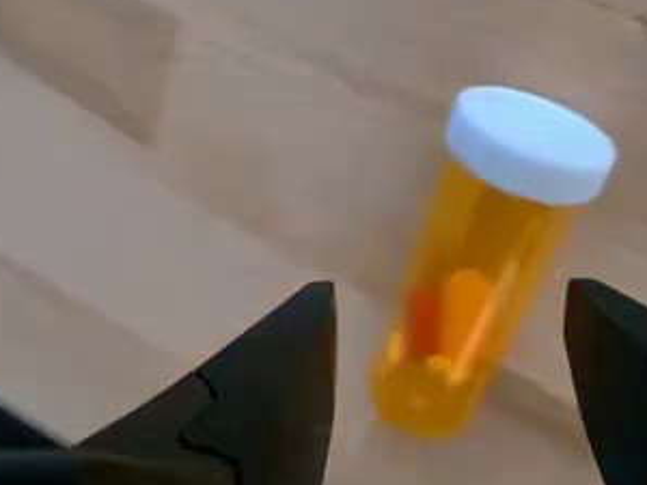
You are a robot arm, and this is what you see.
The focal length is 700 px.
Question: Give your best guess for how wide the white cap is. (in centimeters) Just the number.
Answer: 2.7

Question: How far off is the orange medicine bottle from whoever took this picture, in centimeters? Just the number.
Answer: 12.5

